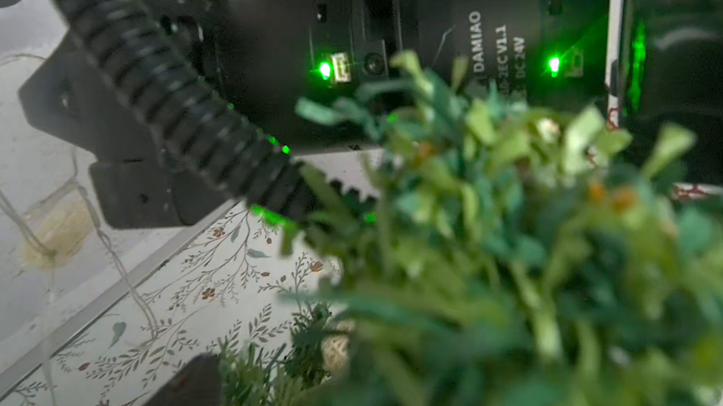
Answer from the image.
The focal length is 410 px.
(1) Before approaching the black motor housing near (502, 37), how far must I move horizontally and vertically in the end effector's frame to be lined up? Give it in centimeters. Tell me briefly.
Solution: Go 2.2 centimeters right and 6.8 centimeters up.
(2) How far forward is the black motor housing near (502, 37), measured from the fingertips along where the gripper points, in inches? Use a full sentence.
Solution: Depth-wise, along the approach, the black motor housing near (502, 37) lies in front of the fingers by 1.1 inches.
